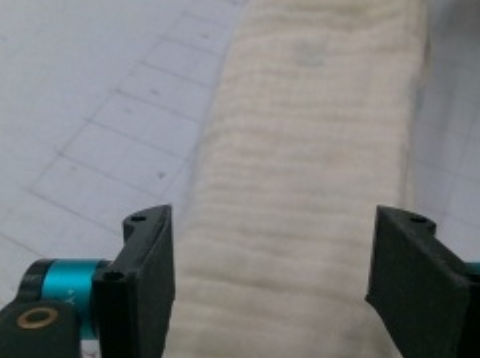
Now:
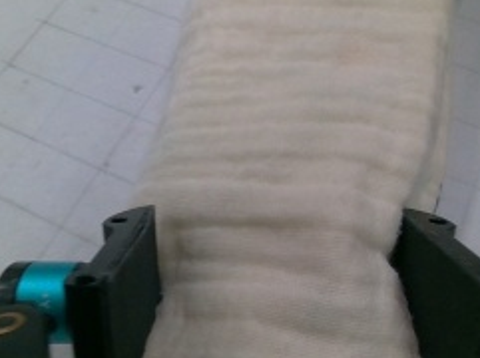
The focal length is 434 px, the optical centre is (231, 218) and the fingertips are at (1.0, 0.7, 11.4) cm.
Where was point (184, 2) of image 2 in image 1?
[203, 108]
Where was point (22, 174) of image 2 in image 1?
[69, 242]
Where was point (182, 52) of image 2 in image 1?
[205, 148]
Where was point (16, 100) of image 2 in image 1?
[65, 182]
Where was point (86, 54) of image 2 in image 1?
[122, 147]
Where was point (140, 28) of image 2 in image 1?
[165, 127]
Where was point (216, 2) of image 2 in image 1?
[234, 112]
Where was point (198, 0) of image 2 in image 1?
[218, 109]
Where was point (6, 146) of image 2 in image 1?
[56, 219]
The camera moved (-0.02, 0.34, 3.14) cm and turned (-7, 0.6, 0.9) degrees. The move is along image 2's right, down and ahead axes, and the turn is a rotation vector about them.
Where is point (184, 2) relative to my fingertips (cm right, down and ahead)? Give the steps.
Same point in image 1: (203, 108)
Lens distortion: small
With the camera's turn undone = (203, 108) rotated by (7, -0.6, -0.9) degrees = (195, 50)
Shift in y = 50 - 2 = 48 px
Pixels from centre = 50 - 218 = -168 px
Depth = (focal length * move down - pixels from centre * move ahead) / shift = (434 * 0.34 - (-168) * 3.14) / 48 = (147.56 - (-527.52)) / 48 = 675.08 / 48 = 14.1 cm
Right of the camera = (x - centre x) * depth / focal length = (184 - 231) * 14.1 / 434 = -1.5 cm
Down from the camera = (y - centre y) * depth / focal length = (2 - 218) * 14.1 / 434 = -7.0 cm
From the fingertips = (right, down, depth) - fingertips = (-1.5, -7.0, 14.1) - (1.0, 0.7, 11.4) = (-2.5, -7.7, 2.7) cm
Would the fingertips close on that exact spot? no
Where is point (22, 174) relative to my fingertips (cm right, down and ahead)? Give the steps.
Same point in image 1: (69, 242)
Lens distortion: small
With the camera's turn undone = (69, 242) rotated by (7, -0.6, -0.9) degrees = (64, 191)
Shift in x = 64 - 22 = 42 px
Pixels from centre = 64 - 231 = -167 px
Depth = (focal length * move right - pixels from centre * move ahead) / shift = (434 * (-0.02) - (-167) * 3.14) / 42 = (-8.68 - (-524.38)) / 42 = 515.7 / 42 = 12.3 cm
Right of the camera = (x - centre x) * depth / focal length = (22 - 231) * 12.3 / 434 = -5.9 cm
Down from the camera = (y - centre y) * depth / focal length = (174 - 218) * 12.3 / 434 = -1.2 cm
From the fingertips = (right, down, depth) - fingertips = (-5.9, -1.2, 12.3) - (1.0, 0.7, 11.4) = (-6.9, -1.9, 0.9) cm
Would the fingertips close on that exact spot? no
